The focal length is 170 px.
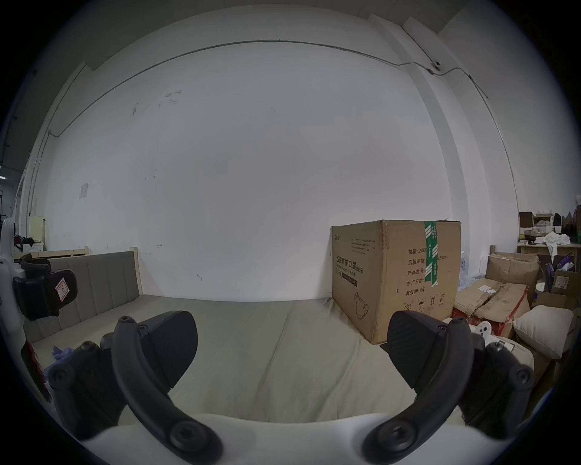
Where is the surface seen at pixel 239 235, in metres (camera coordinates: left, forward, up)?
(0.341, 1.112, -0.018)

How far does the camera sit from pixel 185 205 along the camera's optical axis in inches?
42.45

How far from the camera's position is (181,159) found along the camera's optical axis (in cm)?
107.5

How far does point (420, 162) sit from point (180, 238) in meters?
2.140

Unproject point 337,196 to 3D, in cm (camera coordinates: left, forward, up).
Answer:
(-33.3, 117.1, 25.8)

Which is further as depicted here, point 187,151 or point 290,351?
point 187,151

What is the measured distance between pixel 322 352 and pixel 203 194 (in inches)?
45.85

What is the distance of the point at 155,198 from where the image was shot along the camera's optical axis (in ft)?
3.451

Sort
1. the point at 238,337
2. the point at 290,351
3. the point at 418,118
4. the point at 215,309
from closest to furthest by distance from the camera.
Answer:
the point at 290,351 → the point at 238,337 → the point at 215,309 → the point at 418,118

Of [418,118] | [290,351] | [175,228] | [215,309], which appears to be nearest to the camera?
[290,351]

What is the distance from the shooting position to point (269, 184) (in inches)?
44.64

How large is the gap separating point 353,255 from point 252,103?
136.3 centimetres

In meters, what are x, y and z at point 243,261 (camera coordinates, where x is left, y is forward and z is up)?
(0.314, 1.111, -0.190)

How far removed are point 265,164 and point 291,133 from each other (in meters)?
0.326

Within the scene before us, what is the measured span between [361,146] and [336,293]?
1.126 m

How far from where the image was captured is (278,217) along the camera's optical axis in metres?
1.137

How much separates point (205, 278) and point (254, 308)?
0.415 meters

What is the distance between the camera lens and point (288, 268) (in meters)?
1.137

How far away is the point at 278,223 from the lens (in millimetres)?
1136

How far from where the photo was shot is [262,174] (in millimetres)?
1131

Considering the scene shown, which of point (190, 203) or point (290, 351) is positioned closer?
point (290, 351)

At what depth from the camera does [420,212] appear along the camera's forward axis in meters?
1.230

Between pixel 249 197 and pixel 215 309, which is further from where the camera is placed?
pixel 249 197
